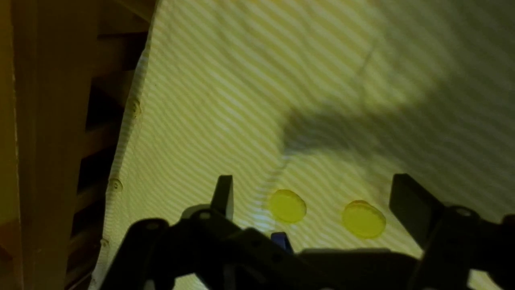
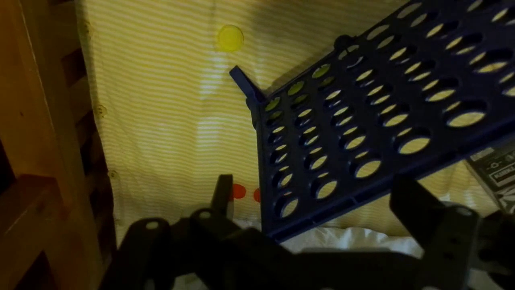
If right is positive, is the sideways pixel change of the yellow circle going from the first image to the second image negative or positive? negative
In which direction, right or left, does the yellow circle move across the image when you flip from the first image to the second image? left
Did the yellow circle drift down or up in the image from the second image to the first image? down
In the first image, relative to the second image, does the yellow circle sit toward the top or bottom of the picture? bottom
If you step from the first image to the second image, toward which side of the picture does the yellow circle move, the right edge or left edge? left edge
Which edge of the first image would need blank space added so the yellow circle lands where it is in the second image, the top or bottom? bottom
